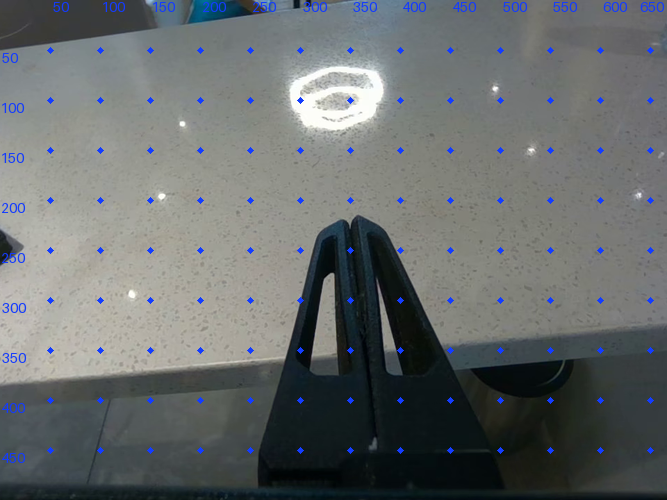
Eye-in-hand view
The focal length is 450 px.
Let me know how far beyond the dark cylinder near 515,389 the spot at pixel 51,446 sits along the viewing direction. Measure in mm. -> 277 mm
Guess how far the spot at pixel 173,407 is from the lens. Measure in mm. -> 1144 mm
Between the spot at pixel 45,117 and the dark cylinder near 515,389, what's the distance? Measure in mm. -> 856 mm
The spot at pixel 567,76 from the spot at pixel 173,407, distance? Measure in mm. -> 1112 mm
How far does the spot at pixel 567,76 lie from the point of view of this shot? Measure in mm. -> 500 mm
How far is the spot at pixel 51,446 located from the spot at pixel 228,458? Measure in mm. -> 470 mm
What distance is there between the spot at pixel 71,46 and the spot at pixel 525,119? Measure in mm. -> 669 mm
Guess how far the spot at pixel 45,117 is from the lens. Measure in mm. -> 545 mm
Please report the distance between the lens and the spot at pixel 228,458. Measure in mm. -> 1049 mm
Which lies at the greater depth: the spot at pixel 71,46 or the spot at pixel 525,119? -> the spot at pixel 71,46
